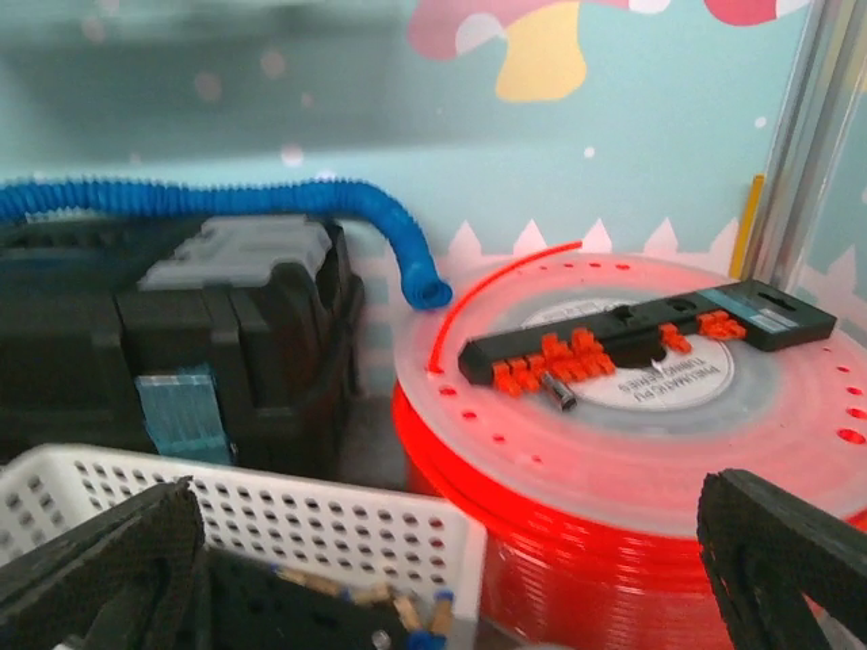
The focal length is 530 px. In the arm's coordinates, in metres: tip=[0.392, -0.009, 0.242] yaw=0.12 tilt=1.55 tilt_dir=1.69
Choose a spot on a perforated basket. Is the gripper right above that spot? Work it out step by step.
Perforated basket: pixel (354, 535)
Where the gripper would land: below the image
Gap right in the image ≈ -0.052 m
Gap up in the image ≈ 0.143 m
Image right, in the arm's axes = (cos(yaw), sin(yaw)) = (cos(0.12), sin(0.12)) = (0.993, 0.120)
Image up, in the arm's axes = (-sin(yaw), cos(yaw)) = (-0.120, 0.993)
Move = gap right · image right + gap up · image up = -0.052 · (0.993, 0.120) + 0.143 · (-0.120, 0.993) = (-0.069, 0.136) m
Goal = tip + move = (0.392, -0.009) + (-0.069, 0.136) = (0.323, 0.127) m
Length of the move = √((-0.069)² + 0.136²) = 0.153 m
Lined up (within 0.02 m)? 0.153 ≥ 0.02, so no
